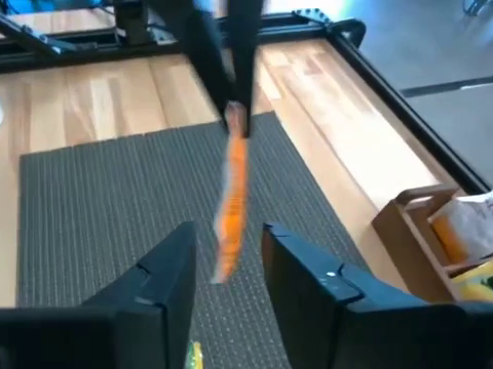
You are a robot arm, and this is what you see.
- How far in the gripper's pointing direction does the small brown wooden box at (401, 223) lie beyond the fingertips?
- 22.1 centimeters
- Camera distance of the packet at (478, 224)?
- 33.4 centimeters
- Do you need to move left to be aligned with the packet at (478, 224)? (yes/no)
- no
- Tell me if the small brown wooden box is further right than the fingers. (yes/no)
- yes
